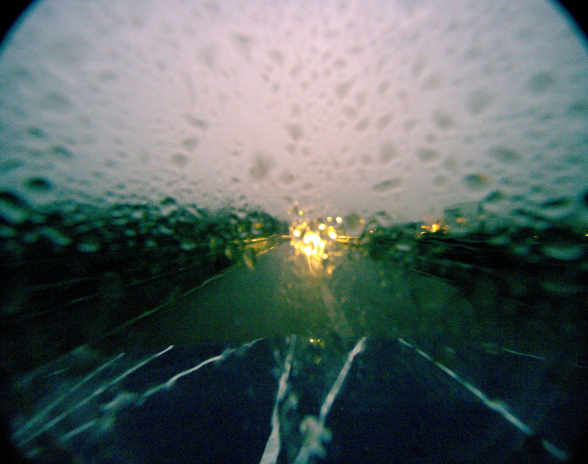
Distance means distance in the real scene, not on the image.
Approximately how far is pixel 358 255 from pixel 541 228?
45.9 m

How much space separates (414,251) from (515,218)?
1738 cm

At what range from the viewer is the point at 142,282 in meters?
5.07

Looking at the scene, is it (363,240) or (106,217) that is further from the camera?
(106,217)

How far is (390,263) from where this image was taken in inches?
418

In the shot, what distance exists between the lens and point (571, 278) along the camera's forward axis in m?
3.99

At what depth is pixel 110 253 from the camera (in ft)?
245

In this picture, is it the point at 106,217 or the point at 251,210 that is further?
the point at 106,217

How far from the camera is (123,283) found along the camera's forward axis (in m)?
4.52

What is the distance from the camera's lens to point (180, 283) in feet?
23.6

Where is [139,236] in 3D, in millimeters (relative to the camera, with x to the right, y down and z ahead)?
(-59847, 973, 79475)

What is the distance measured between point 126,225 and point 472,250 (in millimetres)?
94686

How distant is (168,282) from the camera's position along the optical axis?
6604 mm

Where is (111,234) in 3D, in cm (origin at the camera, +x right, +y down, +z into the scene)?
(-6447, -3, 7265)

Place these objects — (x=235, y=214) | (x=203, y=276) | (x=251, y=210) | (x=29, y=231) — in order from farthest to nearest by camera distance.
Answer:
(x=29, y=231) → (x=251, y=210) → (x=235, y=214) → (x=203, y=276)

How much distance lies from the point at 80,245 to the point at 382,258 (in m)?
94.8

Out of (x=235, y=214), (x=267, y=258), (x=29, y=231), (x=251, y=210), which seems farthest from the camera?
(x=29, y=231)

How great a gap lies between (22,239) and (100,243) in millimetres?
19675

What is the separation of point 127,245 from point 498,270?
96115 millimetres

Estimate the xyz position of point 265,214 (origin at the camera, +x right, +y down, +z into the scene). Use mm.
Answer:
(-6035, -3893, 41404)

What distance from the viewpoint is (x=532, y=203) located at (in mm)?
18045

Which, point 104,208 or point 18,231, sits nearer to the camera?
point 18,231

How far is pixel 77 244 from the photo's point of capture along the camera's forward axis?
216ft
